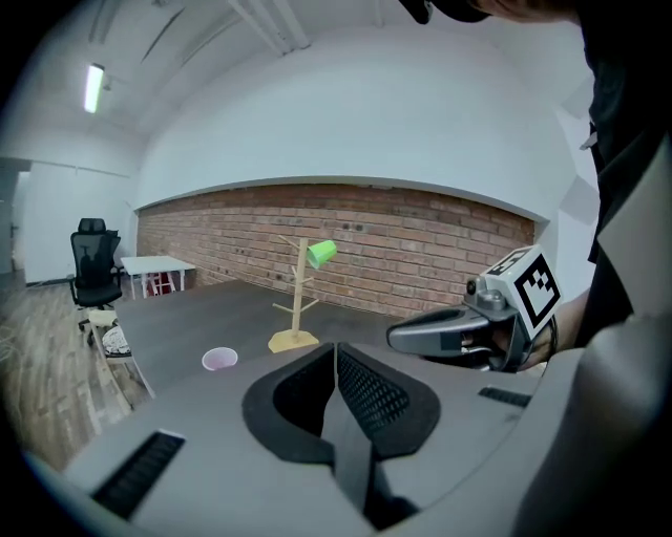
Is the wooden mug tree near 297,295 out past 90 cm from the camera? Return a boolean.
False
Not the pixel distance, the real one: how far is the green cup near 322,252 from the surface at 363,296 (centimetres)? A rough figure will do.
50 cm
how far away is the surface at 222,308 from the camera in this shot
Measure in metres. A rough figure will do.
0.61 m
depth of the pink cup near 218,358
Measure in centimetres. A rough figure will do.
28 cm
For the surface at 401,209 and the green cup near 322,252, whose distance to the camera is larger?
The surface at 401,209
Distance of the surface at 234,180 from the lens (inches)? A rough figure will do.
35 in
